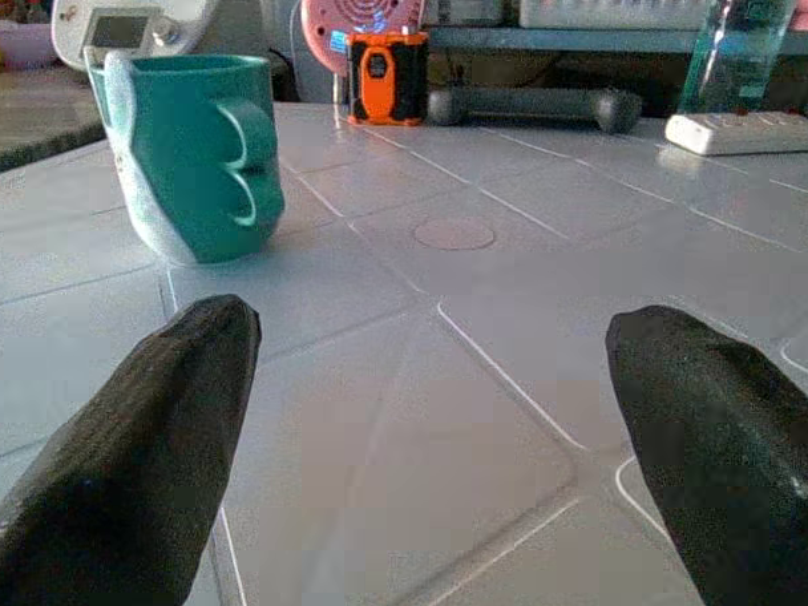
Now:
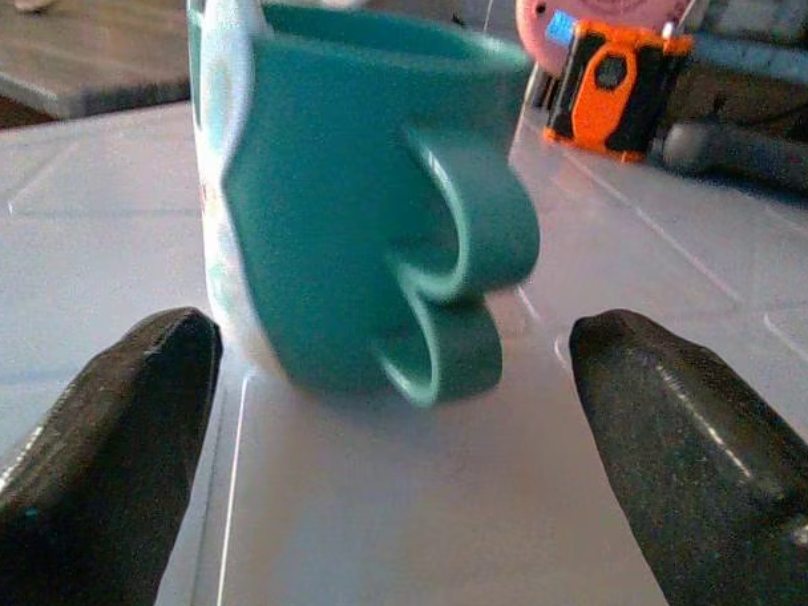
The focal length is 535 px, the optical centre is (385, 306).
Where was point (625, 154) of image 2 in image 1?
[406, 121]
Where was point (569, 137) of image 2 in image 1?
[365, 118]
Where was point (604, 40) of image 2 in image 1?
[366, 44]
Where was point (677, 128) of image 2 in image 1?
[432, 94]
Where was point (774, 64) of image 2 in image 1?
[489, 40]
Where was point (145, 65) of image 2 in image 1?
[12, 134]
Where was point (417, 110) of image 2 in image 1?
[214, 92]
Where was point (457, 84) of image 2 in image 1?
[229, 78]
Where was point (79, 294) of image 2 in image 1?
[47, 259]
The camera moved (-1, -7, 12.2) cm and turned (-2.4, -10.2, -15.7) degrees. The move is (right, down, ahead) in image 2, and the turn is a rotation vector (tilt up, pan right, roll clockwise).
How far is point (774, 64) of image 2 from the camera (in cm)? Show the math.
Same point in image 1: (489, 40)
Lens distortion: small
Corrected for the turn = (489, 40) rotated by (2.4, 10.2, 15.7) degrees = (674, 48)
Parallax in x = 674 - 774 = -100 px
Pixels from centre = 674 - 385 = 289 px
Depth = (focal length × move right - pixels from centre × move ahead) / parallax = (535 × (-1) - 289 × 12.2) / (-100) = (-535 - 3525.8) / (-100) = -4060.8 / (-100) = 40.6 cm
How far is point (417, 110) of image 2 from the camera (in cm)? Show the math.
Same point in image 1: (214, 92)
Lens distortion: small
Corrected for the turn = (214, 92) rotated by (2.4, 10.2, 15.7) degrees = (377, 47)
Parallax in y = 47 - 110 = -63 px
Pixels from centre = 47 - 306 = -259 px
Depth = (focal length × move down - pixels from centre × move ahead) / parallax = (535 × (-7) - (-259) × 12.2) / (-63) = (-3745 - (-3159.8)) / (-63) = -585.2 / (-63) = 9.3 cm
